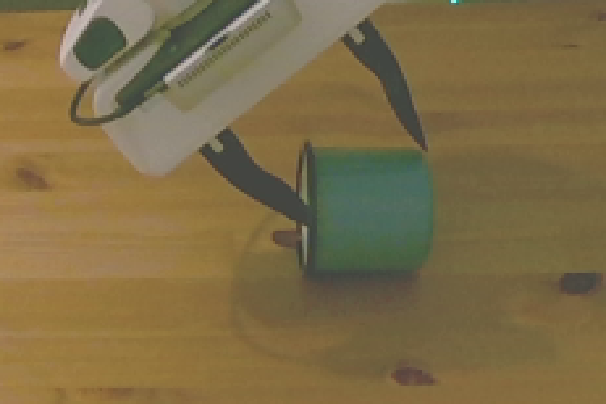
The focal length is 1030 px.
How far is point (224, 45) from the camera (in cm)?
59.9
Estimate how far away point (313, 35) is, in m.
0.600
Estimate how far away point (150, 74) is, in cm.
60.6
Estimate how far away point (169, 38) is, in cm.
59.4
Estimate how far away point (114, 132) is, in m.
0.611
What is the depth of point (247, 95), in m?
0.613
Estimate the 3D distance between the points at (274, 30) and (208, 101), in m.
0.058
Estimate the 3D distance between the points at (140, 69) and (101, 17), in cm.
4.4
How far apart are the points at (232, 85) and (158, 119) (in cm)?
4.9
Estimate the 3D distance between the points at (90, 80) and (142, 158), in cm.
6.1
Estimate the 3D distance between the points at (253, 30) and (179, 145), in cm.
8.5
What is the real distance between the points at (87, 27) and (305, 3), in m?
0.125
